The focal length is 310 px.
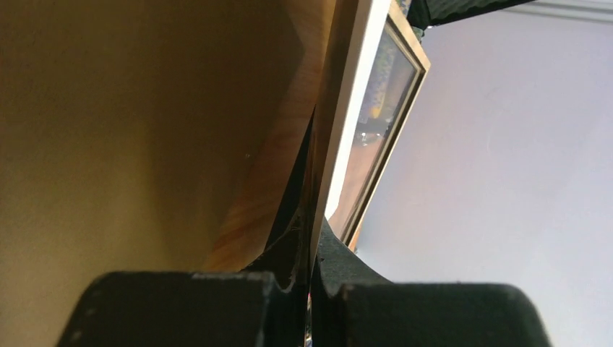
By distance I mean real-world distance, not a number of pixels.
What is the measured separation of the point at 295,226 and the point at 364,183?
499 mm

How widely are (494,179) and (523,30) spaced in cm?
35.2

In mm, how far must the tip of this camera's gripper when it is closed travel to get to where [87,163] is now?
115

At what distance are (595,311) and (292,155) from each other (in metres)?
0.852

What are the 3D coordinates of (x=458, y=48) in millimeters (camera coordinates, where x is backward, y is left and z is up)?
(-767, -362, 316)

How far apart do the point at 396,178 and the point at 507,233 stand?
1.015 feet

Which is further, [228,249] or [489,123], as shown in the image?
[489,123]

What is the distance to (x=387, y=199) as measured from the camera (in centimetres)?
90.2

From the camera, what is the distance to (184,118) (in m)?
0.203

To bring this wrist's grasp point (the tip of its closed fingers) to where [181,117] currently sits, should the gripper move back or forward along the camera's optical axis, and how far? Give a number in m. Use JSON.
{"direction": "forward", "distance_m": 0.051}

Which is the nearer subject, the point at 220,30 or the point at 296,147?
the point at 220,30

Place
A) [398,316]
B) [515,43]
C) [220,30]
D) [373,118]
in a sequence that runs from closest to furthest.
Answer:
[398,316]
[220,30]
[373,118]
[515,43]

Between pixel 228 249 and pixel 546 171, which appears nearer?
pixel 228 249

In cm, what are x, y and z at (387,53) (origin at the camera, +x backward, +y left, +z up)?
(-38.7, -9.3, 15.3)

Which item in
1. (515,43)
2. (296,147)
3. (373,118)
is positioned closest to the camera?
(296,147)

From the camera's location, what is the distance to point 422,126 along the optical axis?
2.722 feet

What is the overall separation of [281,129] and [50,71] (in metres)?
0.204

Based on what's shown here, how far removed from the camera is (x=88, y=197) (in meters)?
0.163

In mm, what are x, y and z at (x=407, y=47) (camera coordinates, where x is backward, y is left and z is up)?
(-418, -128, 174)

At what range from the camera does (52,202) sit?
14.8 cm

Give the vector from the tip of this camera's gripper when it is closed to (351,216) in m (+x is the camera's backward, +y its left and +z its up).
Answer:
(-0.476, -0.080, -0.062)

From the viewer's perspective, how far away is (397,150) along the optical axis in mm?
868

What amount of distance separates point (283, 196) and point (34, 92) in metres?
0.237

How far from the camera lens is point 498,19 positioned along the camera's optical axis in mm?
723

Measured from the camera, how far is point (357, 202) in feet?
2.027

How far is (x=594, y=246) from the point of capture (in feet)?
2.332

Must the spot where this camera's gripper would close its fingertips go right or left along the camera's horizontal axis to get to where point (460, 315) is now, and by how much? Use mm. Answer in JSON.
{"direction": "right", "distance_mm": 16}
